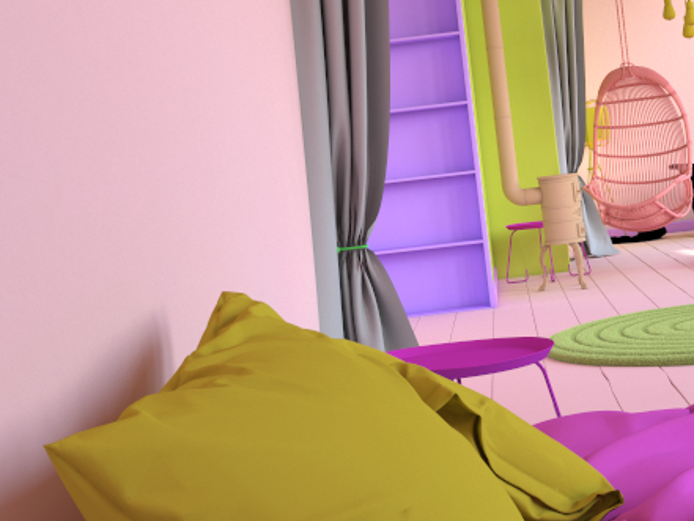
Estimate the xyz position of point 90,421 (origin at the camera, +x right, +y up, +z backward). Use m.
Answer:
(-0.38, -0.24, -2.14)

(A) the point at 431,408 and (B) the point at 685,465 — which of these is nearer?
(A) the point at 431,408

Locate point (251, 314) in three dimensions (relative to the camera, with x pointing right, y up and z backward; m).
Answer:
(-0.15, -0.08, -2.24)

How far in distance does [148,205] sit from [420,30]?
713 cm

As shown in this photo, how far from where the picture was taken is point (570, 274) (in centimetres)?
1101

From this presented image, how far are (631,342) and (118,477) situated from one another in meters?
5.32

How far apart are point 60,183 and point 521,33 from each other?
9620 millimetres

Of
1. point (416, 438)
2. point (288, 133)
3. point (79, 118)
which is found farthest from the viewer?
point (288, 133)

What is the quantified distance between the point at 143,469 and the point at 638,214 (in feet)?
30.6

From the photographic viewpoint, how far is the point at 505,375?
648cm

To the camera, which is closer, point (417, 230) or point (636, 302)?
point (636, 302)

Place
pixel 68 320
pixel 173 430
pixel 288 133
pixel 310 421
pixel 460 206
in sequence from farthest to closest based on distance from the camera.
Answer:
pixel 460 206 > pixel 288 133 > pixel 68 320 > pixel 310 421 > pixel 173 430

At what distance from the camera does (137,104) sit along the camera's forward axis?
8.51 feet

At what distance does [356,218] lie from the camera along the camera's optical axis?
4.88m

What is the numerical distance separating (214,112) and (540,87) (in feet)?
27.5

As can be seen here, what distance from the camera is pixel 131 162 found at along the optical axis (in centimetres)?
251

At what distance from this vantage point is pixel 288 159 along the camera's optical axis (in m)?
4.37

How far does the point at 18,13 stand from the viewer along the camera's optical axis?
1984 millimetres

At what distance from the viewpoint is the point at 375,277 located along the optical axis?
484 cm

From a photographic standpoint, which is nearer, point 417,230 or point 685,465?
point 685,465

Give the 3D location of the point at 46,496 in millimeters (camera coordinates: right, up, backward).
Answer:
(-396, -311, -1919)

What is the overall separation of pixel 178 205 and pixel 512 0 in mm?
8926

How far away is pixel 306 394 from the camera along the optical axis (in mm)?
1870
